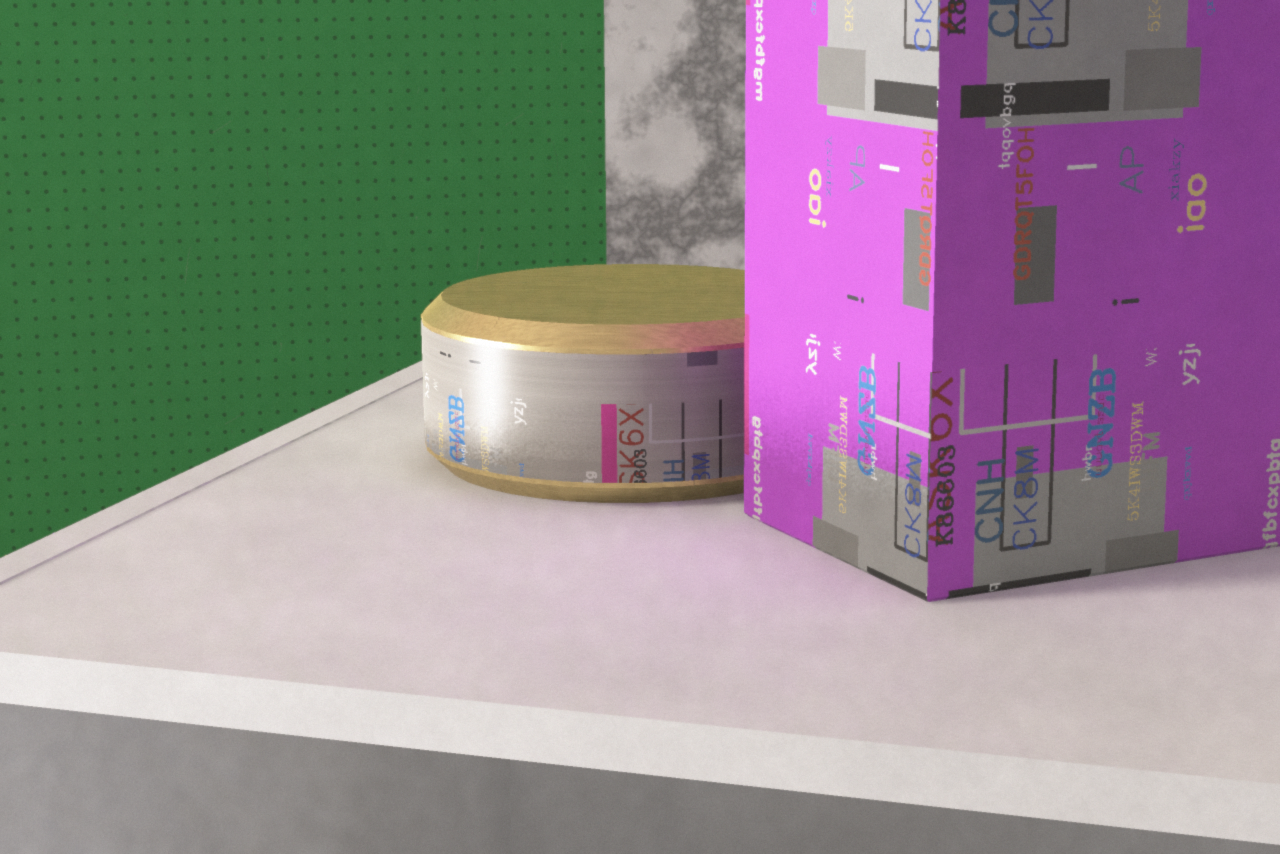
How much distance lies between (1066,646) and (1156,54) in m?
0.099

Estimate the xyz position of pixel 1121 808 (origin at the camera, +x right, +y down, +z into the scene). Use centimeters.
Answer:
(6.4, 5.1, 30.4)

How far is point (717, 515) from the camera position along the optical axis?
43.1 cm

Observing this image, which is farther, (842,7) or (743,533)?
(743,533)

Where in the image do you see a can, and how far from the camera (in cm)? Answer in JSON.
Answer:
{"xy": [590, 382], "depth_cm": 43.2}

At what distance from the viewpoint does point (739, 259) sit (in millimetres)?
2590

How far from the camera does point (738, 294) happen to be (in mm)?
466

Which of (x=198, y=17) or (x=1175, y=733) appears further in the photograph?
(x=198, y=17)

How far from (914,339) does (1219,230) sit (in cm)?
5.9

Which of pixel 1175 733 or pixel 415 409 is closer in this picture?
pixel 1175 733

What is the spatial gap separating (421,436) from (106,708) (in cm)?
15.8

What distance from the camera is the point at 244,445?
48.9 cm

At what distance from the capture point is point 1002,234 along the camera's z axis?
0.367 m

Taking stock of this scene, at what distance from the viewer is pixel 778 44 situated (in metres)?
0.400

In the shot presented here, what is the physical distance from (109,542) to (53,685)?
66 millimetres

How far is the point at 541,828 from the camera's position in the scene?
0.638m

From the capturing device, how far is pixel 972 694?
33.2 centimetres

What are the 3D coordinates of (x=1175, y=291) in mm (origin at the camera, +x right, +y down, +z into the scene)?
(90, -23, 385)
